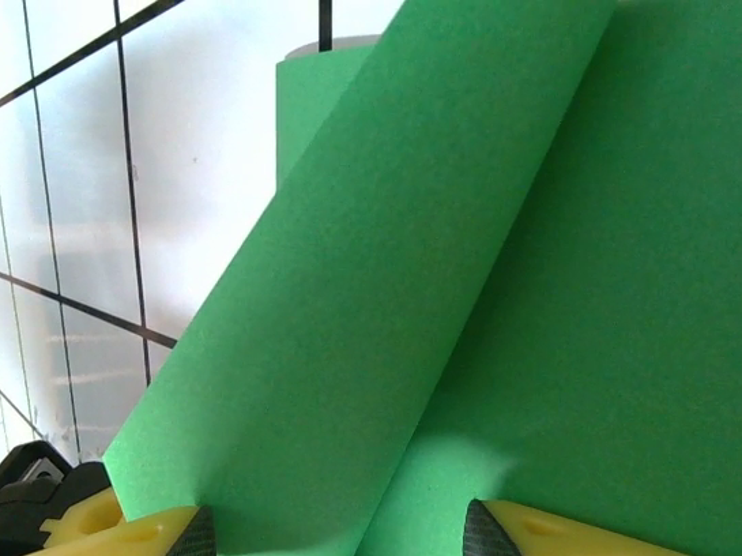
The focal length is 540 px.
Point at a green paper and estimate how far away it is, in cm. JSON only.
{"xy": [279, 416], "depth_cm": 8.1}
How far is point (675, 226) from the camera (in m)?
0.07
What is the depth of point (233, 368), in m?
0.08
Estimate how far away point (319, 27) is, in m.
0.11
